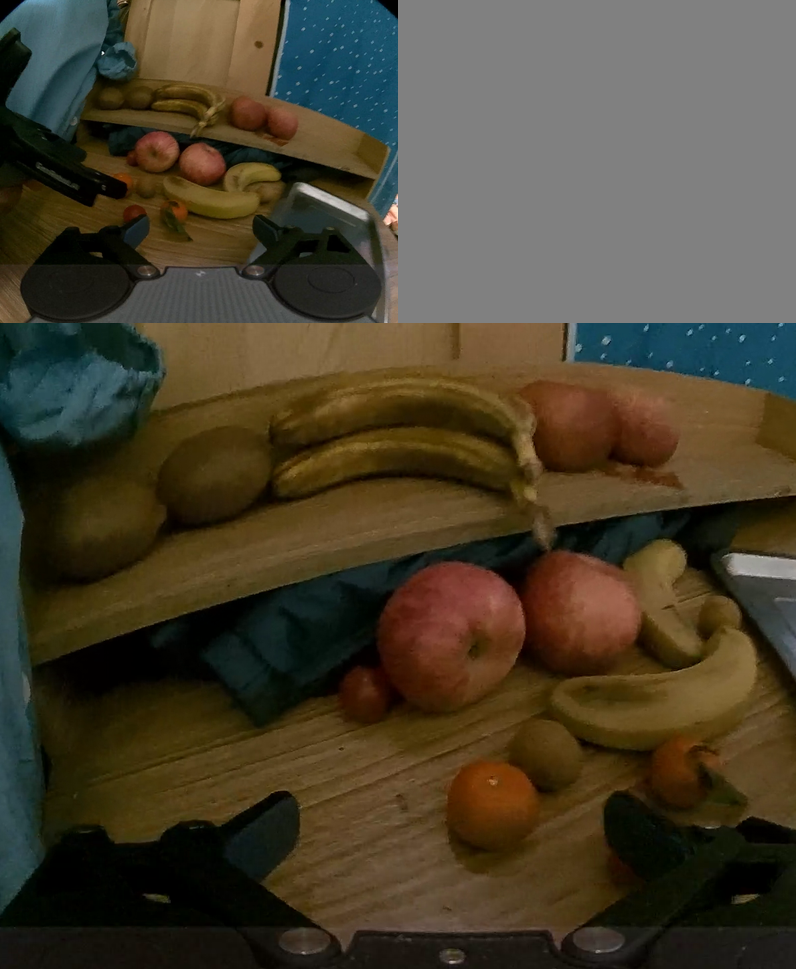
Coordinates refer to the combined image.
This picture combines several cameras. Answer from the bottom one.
Is the tangerine at [492, 803] more distant from the camera than 290 mm? Answer yes or no.
no
Which lies at the greater depth: the spot at [344, 343] or the wooden table at [192, 751]?
Farther: the spot at [344, 343]
How far is the spot at [299, 386] from me, looking through this camera?
Approximately 263 mm.
